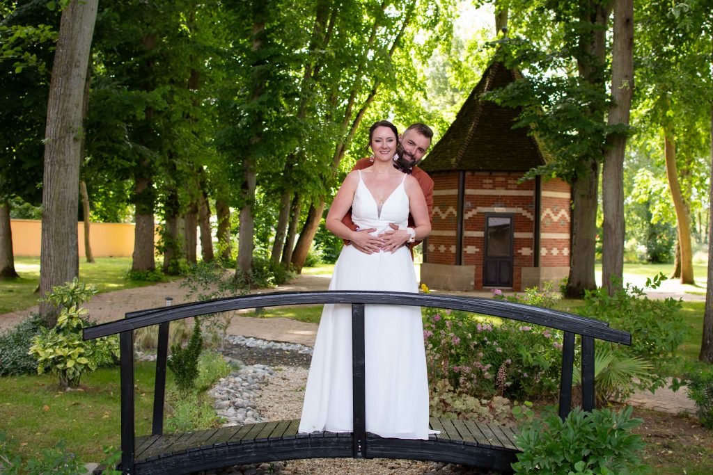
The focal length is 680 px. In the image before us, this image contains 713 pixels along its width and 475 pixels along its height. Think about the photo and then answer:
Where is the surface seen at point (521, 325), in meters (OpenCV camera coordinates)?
(1.87, 0.99, 7.69)

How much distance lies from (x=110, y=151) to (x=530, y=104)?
32.1 ft

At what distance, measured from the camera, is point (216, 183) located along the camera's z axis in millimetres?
24141

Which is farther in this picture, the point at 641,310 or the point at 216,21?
the point at 216,21

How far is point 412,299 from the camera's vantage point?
403cm

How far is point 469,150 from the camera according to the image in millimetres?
22375

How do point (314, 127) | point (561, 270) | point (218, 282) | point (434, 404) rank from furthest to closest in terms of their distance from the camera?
1. point (561, 270)
2. point (314, 127)
3. point (218, 282)
4. point (434, 404)

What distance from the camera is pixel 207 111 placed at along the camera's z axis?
2088 centimetres

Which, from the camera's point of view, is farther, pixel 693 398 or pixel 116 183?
pixel 116 183

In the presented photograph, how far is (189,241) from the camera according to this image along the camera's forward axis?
1016 inches

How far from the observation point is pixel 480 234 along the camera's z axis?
72.9 feet

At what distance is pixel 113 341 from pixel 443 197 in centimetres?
1695

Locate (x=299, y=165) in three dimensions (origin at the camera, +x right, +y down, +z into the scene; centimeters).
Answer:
(-178, -223, 2106)

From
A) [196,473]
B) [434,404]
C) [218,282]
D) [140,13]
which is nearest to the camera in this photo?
[196,473]

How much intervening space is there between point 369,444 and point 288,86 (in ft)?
47.9

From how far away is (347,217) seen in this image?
4465mm

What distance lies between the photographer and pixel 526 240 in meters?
22.4

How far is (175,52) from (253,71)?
2642 millimetres

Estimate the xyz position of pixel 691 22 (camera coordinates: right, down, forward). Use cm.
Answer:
(554, -355, 1120)

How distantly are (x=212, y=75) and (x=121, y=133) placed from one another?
296 inches

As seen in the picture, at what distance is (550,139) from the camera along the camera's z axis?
14242 mm

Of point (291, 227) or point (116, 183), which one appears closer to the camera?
point (116, 183)

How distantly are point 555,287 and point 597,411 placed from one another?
59.7ft
